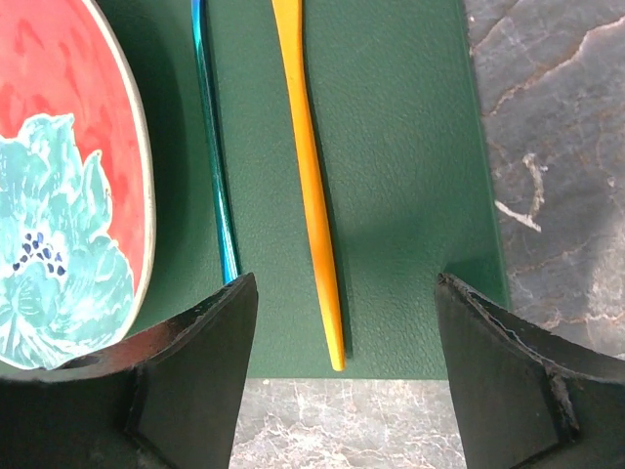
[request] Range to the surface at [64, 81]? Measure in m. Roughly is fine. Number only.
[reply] 0.21
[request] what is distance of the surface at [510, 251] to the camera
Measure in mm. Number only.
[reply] 138
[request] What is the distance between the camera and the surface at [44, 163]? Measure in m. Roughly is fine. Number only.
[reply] 0.23
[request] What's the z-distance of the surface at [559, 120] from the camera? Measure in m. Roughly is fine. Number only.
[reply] 0.12
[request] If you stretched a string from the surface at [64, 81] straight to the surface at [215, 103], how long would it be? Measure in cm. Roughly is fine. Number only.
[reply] 8
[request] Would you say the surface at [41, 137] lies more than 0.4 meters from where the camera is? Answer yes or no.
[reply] No.
